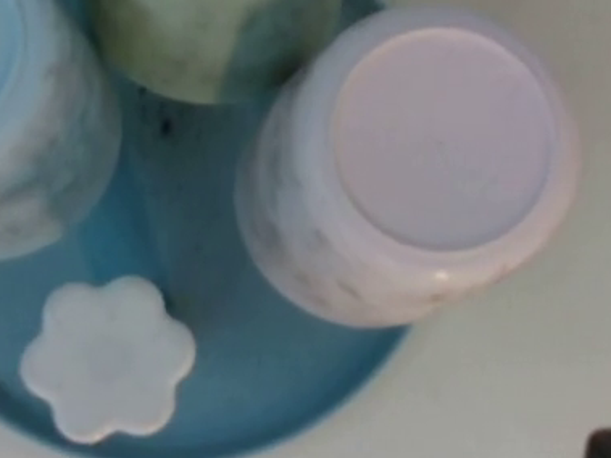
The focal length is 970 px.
The z-distance from the camera to the stand @ x=237, y=379 is 33.9 centimetres.
Between the surface at x=210, y=299 and the surface at x=436, y=197, the one that lies farther from the camera is the surface at x=210, y=299.
The estimated distance from the surface at x=210, y=299 to the stand @ x=237, y=379 is 3.0 centimetres.
Looking through the camera, the pink cup @ x=439, y=137 is about 19.8 centimetres away.
The camera's distance to the surface at x=4, y=300 comes out to 32.9 centimetres.
Between the surface at x=448, y=426 and the surface at x=387, y=312, the one lying at greater depth is the surface at x=448, y=426.
The camera sees the surface at x=386, y=62 at a depth of 19.7 centimetres.
